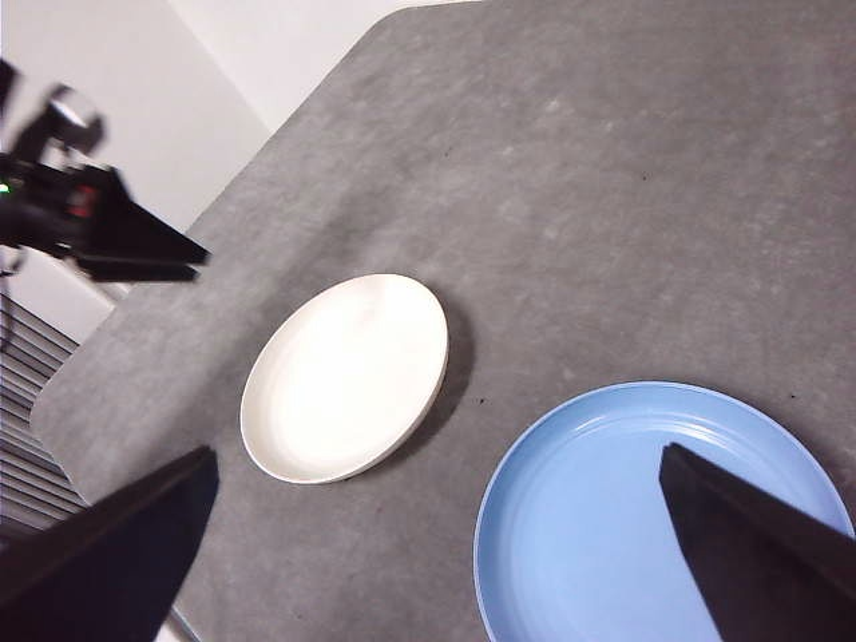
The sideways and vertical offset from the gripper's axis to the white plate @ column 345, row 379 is 81 mm to the left and 167 mm down.
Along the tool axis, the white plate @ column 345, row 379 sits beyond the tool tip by 367 mm.
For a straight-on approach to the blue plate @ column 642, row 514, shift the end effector 119 mm to the right and 164 mm down.
